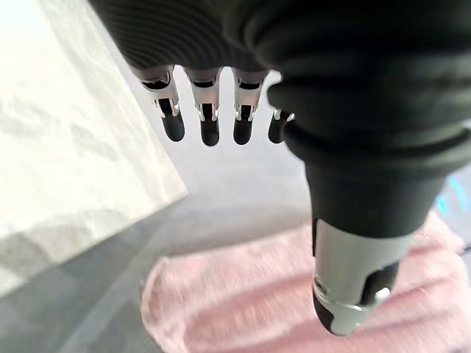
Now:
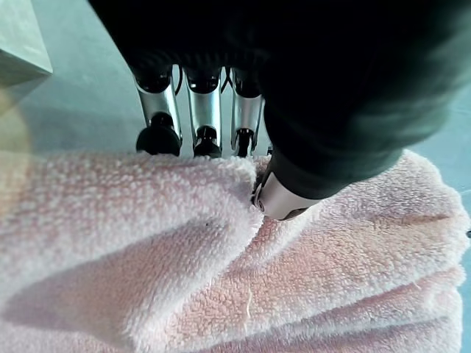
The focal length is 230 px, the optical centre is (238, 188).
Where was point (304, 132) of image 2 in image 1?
on the gripper
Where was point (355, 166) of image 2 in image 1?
on the gripper
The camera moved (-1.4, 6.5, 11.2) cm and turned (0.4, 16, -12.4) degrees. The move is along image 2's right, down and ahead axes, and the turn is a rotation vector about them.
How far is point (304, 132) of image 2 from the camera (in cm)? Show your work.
In image 1: it moves with the camera, so can't triangulate
Depth ≈ 6.0 cm
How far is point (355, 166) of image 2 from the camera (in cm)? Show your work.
In image 1: it moves with the camera, so can't triangulate
Depth ≈ 6.3 cm
